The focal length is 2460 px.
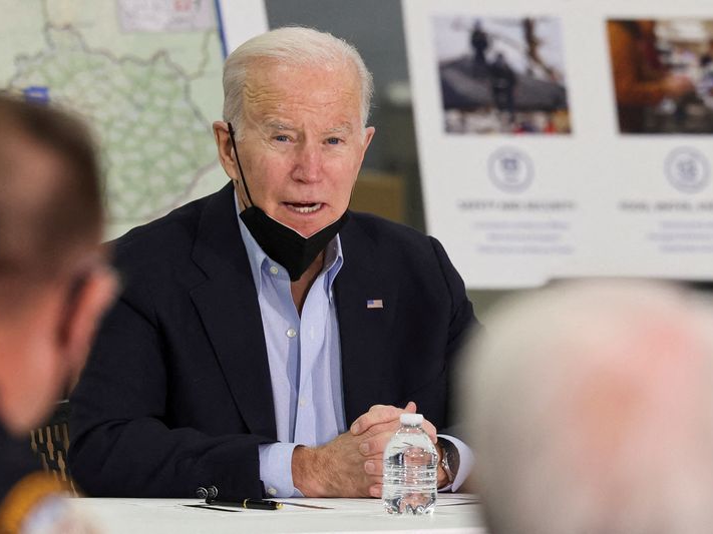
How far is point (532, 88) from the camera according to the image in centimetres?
934

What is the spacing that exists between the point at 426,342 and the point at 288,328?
324mm

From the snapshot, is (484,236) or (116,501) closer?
(116,501)

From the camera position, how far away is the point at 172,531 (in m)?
3.30

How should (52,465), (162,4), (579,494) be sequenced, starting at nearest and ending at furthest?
1. (579,494)
2. (52,465)
3. (162,4)

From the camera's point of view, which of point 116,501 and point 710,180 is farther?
point 710,180

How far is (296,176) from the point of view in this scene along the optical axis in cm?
524

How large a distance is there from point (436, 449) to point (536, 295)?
3422mm

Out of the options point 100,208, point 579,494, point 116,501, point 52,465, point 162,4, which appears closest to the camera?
point 579,494

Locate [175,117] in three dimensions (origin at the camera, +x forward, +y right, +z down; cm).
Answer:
(869, -64, -53)

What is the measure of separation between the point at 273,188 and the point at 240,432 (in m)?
0.60

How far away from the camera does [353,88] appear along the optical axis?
17.7 feet

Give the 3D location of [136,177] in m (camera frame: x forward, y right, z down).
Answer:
(8.58, -0.77, -0.31)

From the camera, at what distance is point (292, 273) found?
5176mm

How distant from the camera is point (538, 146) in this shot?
9.35m

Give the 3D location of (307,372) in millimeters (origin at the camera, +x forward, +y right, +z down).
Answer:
(5094, -102, 218)

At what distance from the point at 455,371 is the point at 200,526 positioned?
1907 millimetres

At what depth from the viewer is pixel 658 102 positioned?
9.61 m

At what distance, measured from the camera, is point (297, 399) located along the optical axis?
508cm

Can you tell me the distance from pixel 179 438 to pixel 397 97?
4636 mm

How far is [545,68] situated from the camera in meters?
9.36

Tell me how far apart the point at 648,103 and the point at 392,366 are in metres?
4.54

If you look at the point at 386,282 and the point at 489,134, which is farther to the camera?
the point at 489,134
